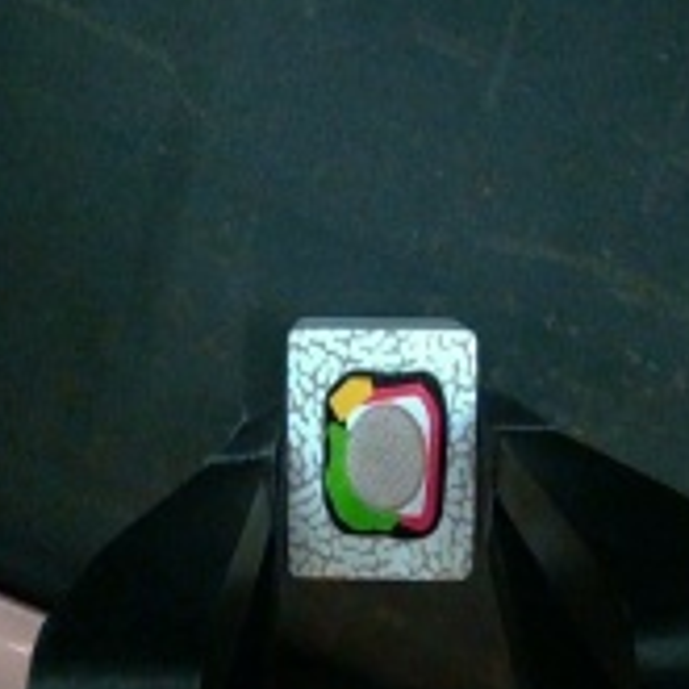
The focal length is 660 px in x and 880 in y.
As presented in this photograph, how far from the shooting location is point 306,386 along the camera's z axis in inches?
4.76

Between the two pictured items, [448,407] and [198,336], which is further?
[198,336]

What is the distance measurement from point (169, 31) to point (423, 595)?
110 mm

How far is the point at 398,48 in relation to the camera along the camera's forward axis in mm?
143

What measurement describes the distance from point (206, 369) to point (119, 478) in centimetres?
2.8

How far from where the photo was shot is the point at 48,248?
14.6 cm

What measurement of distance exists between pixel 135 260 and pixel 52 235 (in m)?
0.019

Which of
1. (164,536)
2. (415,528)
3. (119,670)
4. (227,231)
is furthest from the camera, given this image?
(227,231)

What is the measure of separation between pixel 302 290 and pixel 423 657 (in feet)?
0.226

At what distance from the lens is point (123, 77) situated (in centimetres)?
14.4

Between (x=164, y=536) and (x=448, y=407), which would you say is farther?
(x=448, y=407)

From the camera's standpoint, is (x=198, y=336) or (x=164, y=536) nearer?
(x=164, y=536)

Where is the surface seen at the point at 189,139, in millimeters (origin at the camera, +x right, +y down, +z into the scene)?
(-34, -34, 144)

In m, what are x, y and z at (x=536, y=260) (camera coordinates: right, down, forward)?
(0.042, -0.014, 0.145)

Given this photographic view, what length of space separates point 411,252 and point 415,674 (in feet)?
0.238

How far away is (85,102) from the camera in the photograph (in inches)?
5.69

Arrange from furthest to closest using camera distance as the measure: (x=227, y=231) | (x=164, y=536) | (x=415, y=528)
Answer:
(x=227, y=231), (x=415, y=528), (x=164, y=536)

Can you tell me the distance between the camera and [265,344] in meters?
0.147

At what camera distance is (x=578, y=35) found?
0.465 feet

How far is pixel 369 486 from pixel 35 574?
8.5cm

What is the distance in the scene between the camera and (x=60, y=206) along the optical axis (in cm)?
14.6

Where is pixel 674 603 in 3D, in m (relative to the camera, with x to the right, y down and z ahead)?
(0.037, 0.022, 0.073)

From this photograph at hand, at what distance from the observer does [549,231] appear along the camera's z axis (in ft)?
0.473
